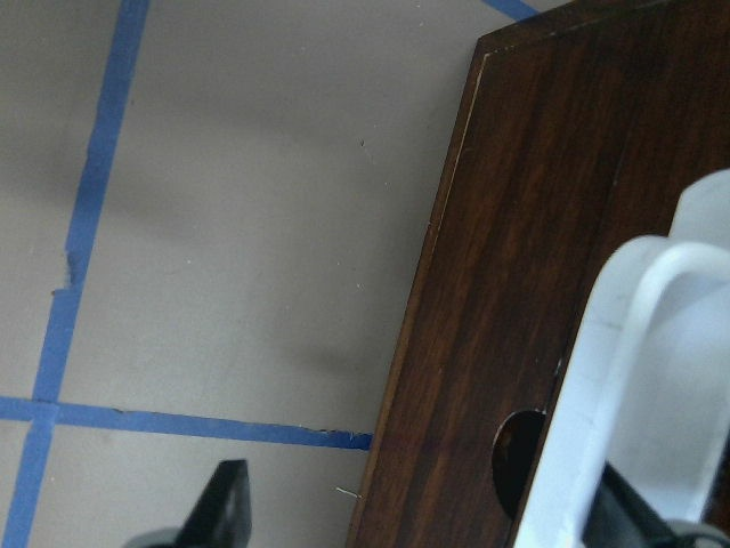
Tell me how far into the scene point (x=74, y=290) sits, measured from the camera.
=> Close to 22.1 centimetres.
Less than 10 centimetres from the camera: is that where point (x=183, y=113) is? Write 1 for yes and 0 for no.
=> 0
distance from camera to point (x=504, y=54)?
=> That's 24.6 centimetres.
What's the distance from my viewpoint to point (x=397, y=29)?
=> Approximately 25.3 centimetres.
